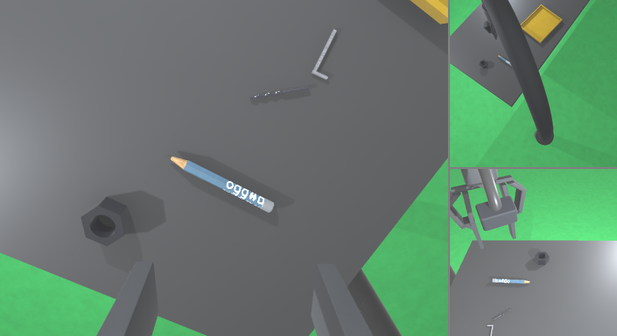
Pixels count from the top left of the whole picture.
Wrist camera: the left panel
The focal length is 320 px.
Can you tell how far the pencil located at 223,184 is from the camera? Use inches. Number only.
11.6
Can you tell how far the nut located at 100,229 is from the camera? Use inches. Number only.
12.5
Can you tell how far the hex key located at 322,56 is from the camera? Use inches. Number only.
10.3
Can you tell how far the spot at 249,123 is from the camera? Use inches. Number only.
11.2
